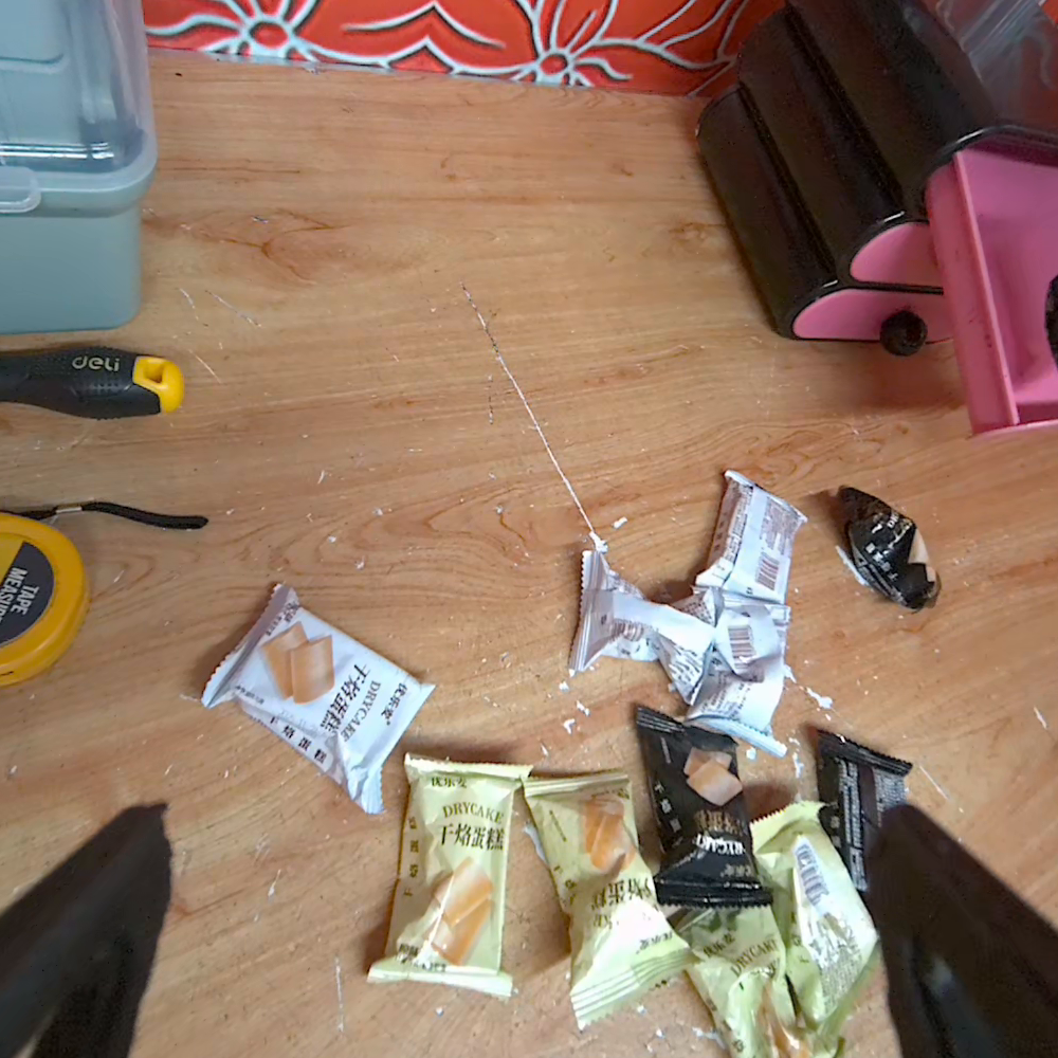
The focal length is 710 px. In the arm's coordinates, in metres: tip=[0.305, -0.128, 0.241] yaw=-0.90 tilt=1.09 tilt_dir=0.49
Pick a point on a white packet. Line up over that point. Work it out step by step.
White packet: at (334, 699)
Going straight down, the gripper lands at: (318, 903)
Gap right in the picture ≈ -0.006 m (measured parallel to the ground, though from here the point appears right of the landing spot)
Gap up in the picture ≈ 0.067 m
Picture right, in the arm's axes = (cos(yaw), sin(yaw)) = (cos(-0.90), sin(-0.90)) = (0.622, -0.783)
Picture up, in the arm's axes = (-sin(yaw), cos(yaw)) = (0.783, 0.622)
Move = gap right × picture right + gap up × picture up = -0.006 × (0.622, -0.783) + 0.067 × (0.783, 0.622) = (0.049, 0.046) m
Goal = tip + move = (0.305, -0.128) + (0.049, 0.046) = (0.354, -0.082) m
Distance to move = √(0.049² + 0.046²) = 0.067 m
Lined up before the move (within 0.02 m)? 0.067 ≥ 0.02, so no
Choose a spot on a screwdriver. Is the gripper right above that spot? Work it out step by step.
Screwdriver: at (94, 382)
Going straight down, the gripper lands at: (318, 903)
Gap right in the picture ≈ -0.129 m
Gap up in the picture ≈ 0.185 m
Picture right, in the arm's axes = (cos(yaw), sin(yaw)) = (cos(-0.90), sin(-0.90)) = (0.622, -0.783)
Picture up, in the arm's axes = (-sin(yaw), cos(yaw)) = (0.783, 0.622)
Move = gap right × picture right + gap up × picture up = -0.129 × (0.622, -0.783) + 0.185 × (0.783, 0.622) = (0.065, 0.216) m
Goal = tip + move = (0.305, -0.128) + (0.065, 0.216) = (0.370, 0.088) m
Distance to move = √(0.065² + 0.216²) = 0.226 m
Lined up (within 0.02 m)? 0.226 ≥ 0.02, so no
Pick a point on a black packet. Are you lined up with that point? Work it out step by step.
Black packet: at (708, 875)
Going straight down, the gripper lands at: (318, 903)
Gap right in the picture ≈ 0.157 m
Gap up in the picture ≈ 0.011 m
Picture right, in the arm's axes = (cos(yaw), sin(yaw)) = (cos(-0.90), sin(-0.90)) = (0.622, -0.783)
Picture up, in the arm's axes = (-sin(yaw), cos(yaw)) = (0.783, 0.622)
Move = gap right × picture right + gap up × picture up = 0.157 × (0.622, -0.783) + 0.011 × (0.783, 0.622) = (0.106, -0.116) m
Goal = tip + move = (0.305, -0.128) + (0.106, -0.116) = (0.411, -0.244) m
Distance to move = √(0.106² + (-0.116)²) = 0.157 m
Lined up (within 0.02 m)? 0.157 ≥ 0.02, so no
